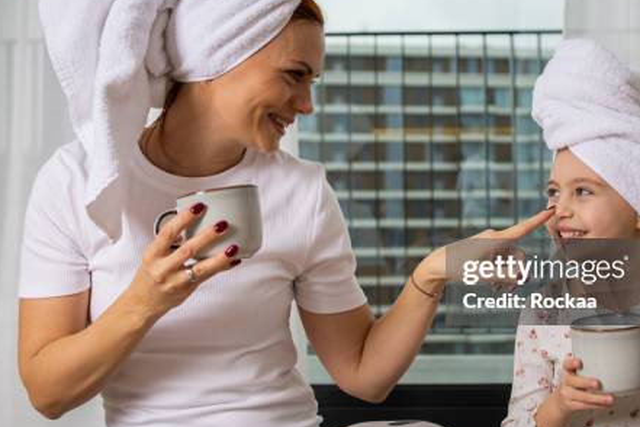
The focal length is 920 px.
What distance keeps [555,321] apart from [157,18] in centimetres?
68

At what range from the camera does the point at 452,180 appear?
2.82m

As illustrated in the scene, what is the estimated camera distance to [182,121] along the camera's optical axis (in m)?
1.21

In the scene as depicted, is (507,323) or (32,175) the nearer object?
(507,323)

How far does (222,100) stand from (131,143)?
0.41 feet

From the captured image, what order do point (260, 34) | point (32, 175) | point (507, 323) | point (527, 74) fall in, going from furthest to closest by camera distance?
1. point (527, 74)
2. point (32, 175)
3. point (507, 323)
4. point (260, 34)

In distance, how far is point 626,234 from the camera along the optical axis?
1210 mm

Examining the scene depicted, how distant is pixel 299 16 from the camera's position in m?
1.17

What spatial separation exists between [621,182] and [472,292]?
0.81 ft

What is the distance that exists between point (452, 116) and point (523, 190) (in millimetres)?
371

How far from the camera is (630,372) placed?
1.02m

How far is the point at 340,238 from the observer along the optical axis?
129 centimetres

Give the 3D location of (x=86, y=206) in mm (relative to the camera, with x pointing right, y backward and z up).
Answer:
(-279, -1113, 8)

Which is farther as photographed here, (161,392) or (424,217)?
(424,217)

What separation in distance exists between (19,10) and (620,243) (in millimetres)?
1472

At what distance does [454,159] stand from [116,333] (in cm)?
182

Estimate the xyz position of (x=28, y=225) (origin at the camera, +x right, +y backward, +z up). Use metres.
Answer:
(-0.38, -1.21, -0.02)

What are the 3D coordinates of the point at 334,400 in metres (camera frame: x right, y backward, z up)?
(0.03, -2.18, -0.44)

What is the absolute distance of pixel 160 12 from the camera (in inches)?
44.8

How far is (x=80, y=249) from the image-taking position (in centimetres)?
120

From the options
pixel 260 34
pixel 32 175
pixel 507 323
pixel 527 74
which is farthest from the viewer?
pixel 527 74

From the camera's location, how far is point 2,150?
82.7 inches

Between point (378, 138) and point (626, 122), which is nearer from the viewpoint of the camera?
point (626, 122)
